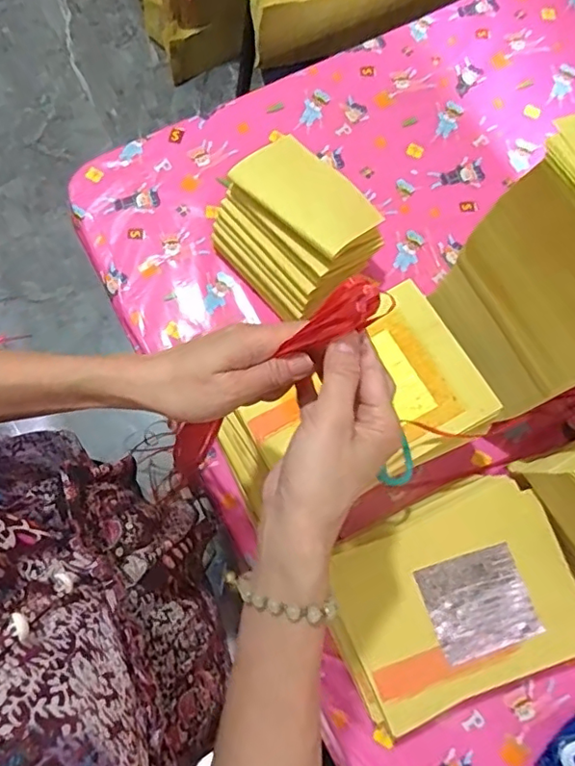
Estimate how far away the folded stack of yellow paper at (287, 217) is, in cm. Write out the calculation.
Endpoints: (235, 164), (347, 279)
True span ≈ 19.2 cm
Span in the image = √((347 − 235)² + (279 − 164)²) = 161 px
Focal length ≈ 560 px
Distance from the camera = focal length × true span / span in the image = 560 × 19.2 / 161 = 66.8 cm
